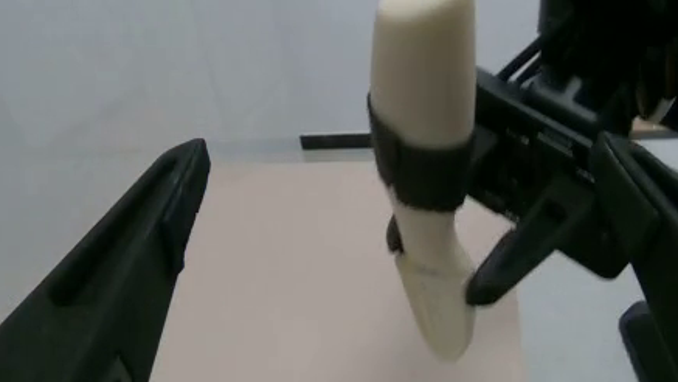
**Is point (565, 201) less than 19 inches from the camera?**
Yes

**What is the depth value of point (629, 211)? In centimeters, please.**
11 centimeters

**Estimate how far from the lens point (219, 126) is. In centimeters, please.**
96 centimeters

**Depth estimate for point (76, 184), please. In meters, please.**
0.64 meters

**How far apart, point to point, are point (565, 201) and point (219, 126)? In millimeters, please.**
825 millimeters

